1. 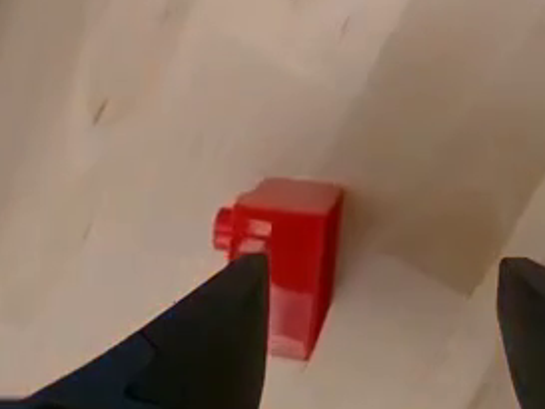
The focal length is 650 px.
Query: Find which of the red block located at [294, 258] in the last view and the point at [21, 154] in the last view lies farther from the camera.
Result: The point at [21, 154] in the last view.
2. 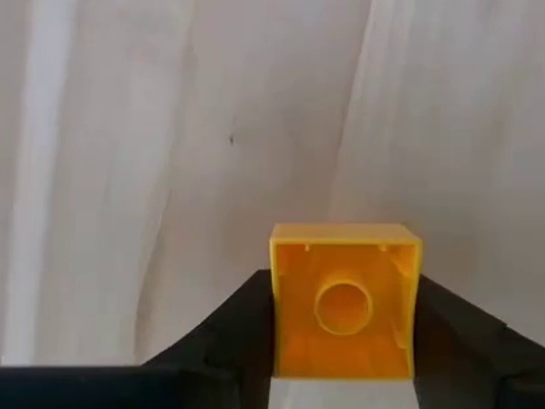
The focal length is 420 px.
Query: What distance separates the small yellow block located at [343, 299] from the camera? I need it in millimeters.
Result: 97 millimetres.
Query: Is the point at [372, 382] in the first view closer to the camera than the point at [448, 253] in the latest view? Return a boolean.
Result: False
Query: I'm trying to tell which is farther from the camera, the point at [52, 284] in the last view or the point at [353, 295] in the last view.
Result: The point at [52, 284] in the last view.
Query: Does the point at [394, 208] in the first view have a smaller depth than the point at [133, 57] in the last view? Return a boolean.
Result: False
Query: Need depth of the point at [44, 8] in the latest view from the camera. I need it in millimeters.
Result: 123 millimetres.
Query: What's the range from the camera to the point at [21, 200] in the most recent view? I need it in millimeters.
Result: 132 millimetres.
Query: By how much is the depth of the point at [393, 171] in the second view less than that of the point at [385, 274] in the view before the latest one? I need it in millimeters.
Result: 38 millimetres.
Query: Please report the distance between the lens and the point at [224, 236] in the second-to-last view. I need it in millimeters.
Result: 142 millimetres.
